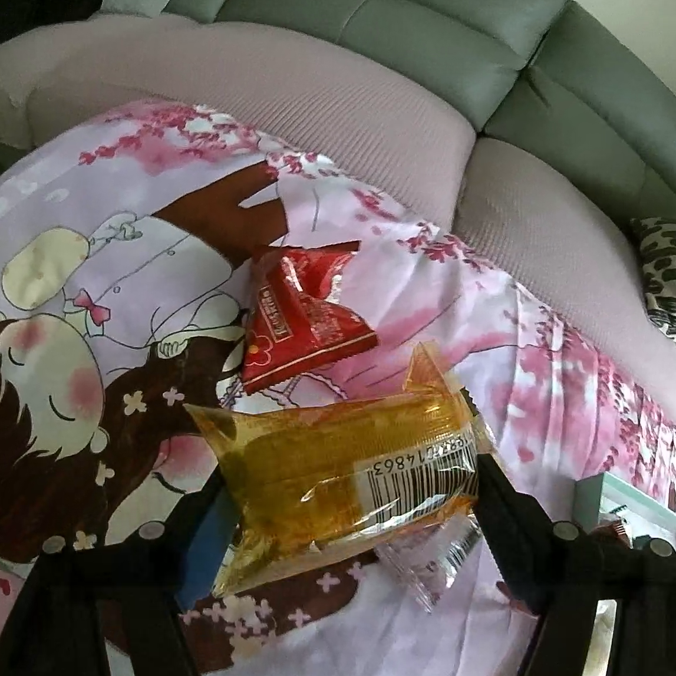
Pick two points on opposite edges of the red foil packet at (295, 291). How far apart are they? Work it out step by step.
Actual size ≈ 6.2 cm
Endpoints: (287, 247), (311, 369)
Size in pixels = √((311 − 287)² + (369 − 247)²) = 124 px
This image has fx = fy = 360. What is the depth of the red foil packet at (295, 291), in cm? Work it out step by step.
Depth = focal length × actual size ÷ size in pixels = 360 × 6.2 ÷ 124 = 18.0 cm
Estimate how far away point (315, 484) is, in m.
0.086
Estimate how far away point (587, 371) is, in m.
0.308
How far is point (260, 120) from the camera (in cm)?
32.5
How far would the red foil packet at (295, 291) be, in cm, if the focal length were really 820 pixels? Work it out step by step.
Depth = focal length × actual size ÷ size in pixels = 820 × 6.2 ÷ 124 = 41.0 cm
